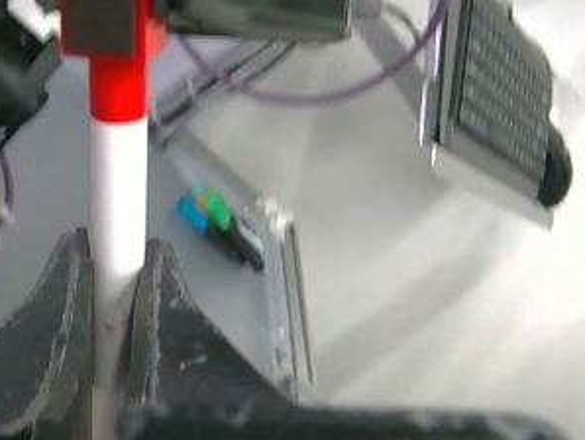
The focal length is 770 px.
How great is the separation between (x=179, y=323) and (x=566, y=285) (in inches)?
50.36

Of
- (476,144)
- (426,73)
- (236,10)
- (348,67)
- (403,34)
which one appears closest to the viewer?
(236,10)

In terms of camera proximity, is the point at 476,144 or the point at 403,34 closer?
the point at 476,144

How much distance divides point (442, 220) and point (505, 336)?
0.304 m

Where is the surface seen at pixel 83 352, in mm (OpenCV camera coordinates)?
(-25, 16, 90)

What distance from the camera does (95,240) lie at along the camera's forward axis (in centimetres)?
12.1

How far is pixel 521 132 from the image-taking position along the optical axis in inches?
31.77

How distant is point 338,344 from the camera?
133.1cm

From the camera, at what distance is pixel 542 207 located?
940 mm

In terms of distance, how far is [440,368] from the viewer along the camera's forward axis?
139.8 cm

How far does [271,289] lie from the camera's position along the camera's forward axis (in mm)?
917

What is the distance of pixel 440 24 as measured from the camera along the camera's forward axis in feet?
2.074

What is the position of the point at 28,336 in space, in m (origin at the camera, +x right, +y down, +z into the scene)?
(-0.032, 0.014, 0.090)

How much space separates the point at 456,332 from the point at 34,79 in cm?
101.1

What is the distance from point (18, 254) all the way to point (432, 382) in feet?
3.240

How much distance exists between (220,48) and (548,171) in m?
0.397

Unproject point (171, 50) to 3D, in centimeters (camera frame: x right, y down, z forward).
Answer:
(-13.2, -18.7, 82.9)

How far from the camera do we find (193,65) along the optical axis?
83.2 centimetres

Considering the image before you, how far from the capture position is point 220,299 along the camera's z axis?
2.655 feet

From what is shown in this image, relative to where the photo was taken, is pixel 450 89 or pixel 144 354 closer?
pixel 144 354

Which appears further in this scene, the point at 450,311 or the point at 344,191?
the point at 450,311

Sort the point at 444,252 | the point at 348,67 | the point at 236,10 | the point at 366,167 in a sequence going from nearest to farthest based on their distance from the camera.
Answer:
1. the point at 236,10
2. the point at 348,67
3. the point at 366,167
4. the point at 444,252

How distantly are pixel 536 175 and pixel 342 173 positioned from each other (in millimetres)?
280
